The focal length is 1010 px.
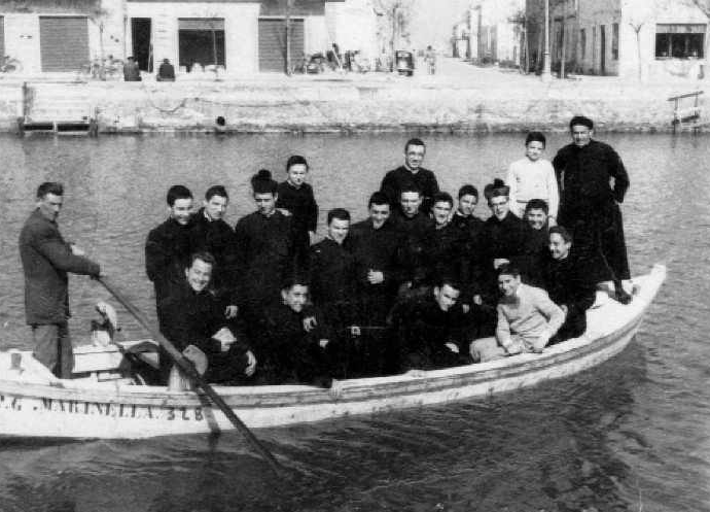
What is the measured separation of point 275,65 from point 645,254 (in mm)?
32613

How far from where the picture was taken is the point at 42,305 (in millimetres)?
8196

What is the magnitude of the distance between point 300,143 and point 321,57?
504 inches

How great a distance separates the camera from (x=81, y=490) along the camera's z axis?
788 cm

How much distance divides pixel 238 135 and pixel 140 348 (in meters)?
27.4

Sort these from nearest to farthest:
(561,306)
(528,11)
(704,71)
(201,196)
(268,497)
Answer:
(268,497), (561,306), (201,196), (704,71), (528,11)

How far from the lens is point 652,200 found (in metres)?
22.2

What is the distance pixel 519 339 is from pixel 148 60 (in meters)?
39.4

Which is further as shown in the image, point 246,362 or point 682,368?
point 682,368

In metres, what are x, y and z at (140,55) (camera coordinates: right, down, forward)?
(-10.00, -9.36, 46.72)

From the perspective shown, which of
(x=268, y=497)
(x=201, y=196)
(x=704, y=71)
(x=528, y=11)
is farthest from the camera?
(x=528, y=11)

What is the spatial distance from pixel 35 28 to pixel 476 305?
131 ft

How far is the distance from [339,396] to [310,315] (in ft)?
2.47

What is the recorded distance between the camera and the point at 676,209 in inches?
824

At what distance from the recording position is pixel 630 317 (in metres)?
10.9

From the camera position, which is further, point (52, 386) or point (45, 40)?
point (45, 40)

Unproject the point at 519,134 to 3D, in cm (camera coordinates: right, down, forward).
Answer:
(595, -441, 3661)

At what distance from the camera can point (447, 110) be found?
3732cm

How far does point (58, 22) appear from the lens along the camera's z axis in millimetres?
45087

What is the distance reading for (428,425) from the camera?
362 inches

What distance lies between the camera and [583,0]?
53.8 meters

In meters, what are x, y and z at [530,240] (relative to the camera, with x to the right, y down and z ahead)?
(1.68, -0.15, 9.67)

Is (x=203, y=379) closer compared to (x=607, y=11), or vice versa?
(x=203, y=379)
